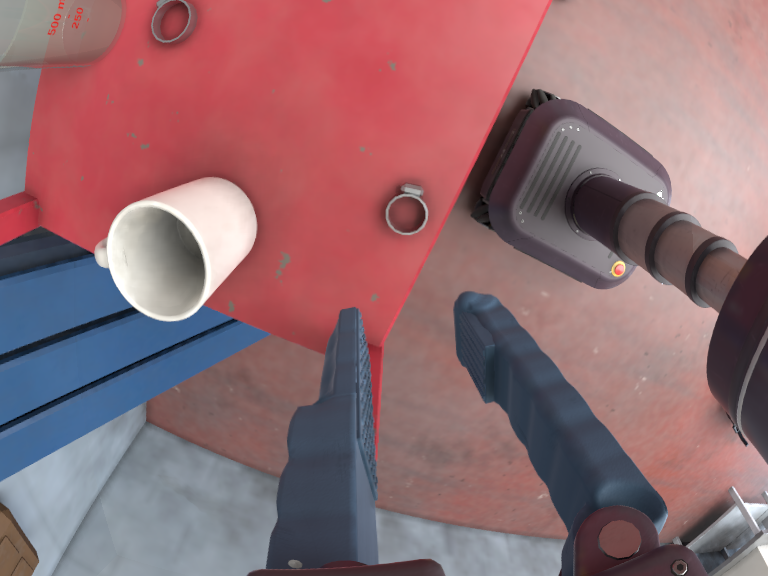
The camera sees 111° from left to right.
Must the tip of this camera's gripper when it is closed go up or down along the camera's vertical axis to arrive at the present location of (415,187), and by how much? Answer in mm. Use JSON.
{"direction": "up", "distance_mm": 96}

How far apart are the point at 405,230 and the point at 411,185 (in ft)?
0.116

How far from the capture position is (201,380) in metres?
1.451

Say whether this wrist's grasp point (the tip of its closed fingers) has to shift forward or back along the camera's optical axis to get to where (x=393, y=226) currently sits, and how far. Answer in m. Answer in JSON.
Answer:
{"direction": "forward", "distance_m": 0.087}

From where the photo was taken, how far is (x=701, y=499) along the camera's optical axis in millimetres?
1850

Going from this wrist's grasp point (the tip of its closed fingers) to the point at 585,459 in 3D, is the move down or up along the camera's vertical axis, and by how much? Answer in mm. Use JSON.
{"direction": "down", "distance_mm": 22}

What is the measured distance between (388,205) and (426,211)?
0.091 feet

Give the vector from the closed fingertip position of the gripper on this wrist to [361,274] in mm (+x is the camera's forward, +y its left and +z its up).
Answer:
(113, 9, 36)

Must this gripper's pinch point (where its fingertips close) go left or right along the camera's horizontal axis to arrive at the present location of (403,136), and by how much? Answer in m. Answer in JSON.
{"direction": "right", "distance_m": 0.023}

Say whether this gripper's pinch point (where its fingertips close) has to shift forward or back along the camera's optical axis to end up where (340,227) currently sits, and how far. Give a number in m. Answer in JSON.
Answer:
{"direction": "forward", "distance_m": 0.097}

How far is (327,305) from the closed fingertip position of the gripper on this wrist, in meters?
0.131

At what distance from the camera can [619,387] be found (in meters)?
1.407

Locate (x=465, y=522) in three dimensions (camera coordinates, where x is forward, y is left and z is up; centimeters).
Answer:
(180.3, -43.0, -123.8)

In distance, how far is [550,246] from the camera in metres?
0.970

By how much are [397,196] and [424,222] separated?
0.090ft

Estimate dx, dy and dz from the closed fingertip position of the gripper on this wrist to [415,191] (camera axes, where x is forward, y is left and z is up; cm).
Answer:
(7.3, -3.2, 9.3)

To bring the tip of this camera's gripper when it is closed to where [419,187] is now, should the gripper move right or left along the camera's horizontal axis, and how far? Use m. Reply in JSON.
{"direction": "right", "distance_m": 0.035}

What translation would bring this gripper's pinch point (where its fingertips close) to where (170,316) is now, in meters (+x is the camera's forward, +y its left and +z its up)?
(0.026, 0.128, 0.006)

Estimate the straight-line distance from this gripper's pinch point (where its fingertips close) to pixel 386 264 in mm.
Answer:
117

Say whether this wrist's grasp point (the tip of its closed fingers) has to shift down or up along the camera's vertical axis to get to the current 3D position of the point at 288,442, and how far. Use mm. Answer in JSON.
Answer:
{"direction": "down", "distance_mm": 23}
